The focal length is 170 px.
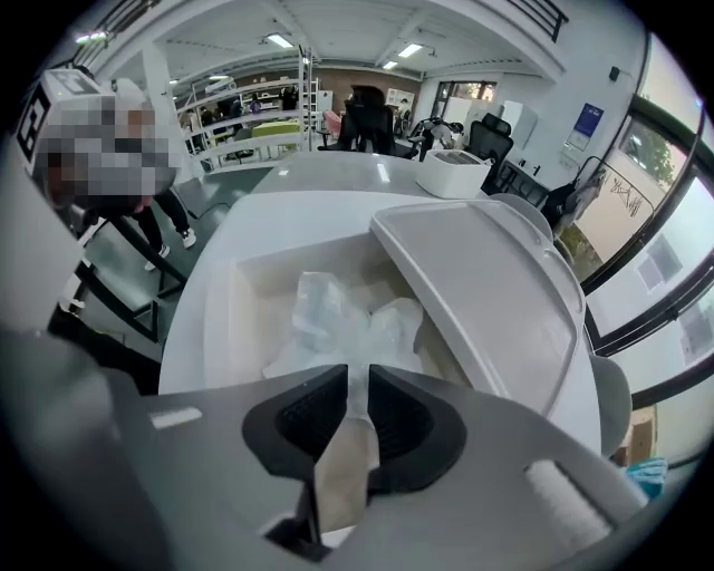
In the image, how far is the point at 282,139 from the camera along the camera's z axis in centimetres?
176.7

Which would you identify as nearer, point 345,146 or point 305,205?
point 305,205

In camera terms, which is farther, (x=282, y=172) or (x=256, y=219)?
(x=282, y=172)

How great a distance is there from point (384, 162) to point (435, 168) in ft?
0.62

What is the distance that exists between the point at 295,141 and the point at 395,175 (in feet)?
7.83

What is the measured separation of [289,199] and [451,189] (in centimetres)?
34.5

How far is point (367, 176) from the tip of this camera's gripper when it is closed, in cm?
39.1

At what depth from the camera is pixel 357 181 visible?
0.34 m

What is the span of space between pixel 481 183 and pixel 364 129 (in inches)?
53.20

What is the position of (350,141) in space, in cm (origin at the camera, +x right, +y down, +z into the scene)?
(-12.0, -193.9, 189.3)

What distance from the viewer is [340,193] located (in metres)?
0.29

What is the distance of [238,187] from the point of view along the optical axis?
5.893 feet

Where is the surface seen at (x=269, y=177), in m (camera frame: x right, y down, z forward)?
(-0.205, -0.238, 0.318)

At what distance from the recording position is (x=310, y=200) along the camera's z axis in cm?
27.3

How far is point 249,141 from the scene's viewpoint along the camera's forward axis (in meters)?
1.69

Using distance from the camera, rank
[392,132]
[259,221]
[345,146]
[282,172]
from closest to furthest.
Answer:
[259,221] < [282,172] < [392,132] < [345,146]

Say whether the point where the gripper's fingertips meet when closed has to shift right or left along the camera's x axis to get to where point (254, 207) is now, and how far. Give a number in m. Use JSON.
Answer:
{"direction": "left", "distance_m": 0.175}

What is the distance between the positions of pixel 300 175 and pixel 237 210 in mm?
164

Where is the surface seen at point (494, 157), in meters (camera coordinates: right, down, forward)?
(1.466, -1.358, 1.266)

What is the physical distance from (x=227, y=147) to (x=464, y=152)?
302.1cm

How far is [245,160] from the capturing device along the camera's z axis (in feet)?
8.82

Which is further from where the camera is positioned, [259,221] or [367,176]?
[367,176]

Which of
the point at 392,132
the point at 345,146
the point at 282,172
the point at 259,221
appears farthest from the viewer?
the point at 345,146

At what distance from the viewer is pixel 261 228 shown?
223 millimetres

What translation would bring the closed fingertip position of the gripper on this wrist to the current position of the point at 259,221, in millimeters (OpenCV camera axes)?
(-150, -149, 125)

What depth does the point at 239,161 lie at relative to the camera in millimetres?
2634
